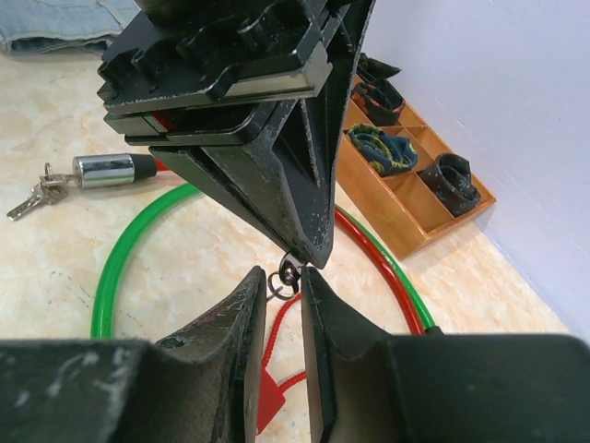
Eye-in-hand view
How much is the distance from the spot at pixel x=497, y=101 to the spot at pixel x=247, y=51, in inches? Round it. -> I get 23 inches.
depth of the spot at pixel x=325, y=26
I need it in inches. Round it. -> Depth: 4 inches.
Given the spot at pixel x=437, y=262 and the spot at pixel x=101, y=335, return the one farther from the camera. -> The spot at pixel x=437, y=262.
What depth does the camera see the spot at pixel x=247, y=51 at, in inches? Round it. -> Depth: 3 inches.
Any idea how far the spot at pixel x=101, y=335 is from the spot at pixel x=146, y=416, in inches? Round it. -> 9 inches
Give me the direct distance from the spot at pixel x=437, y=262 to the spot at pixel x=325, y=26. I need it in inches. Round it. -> Somewhere around 17 inches.
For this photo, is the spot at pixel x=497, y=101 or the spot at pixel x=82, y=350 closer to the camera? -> Looks like the spot at pixel x=82, y=350.
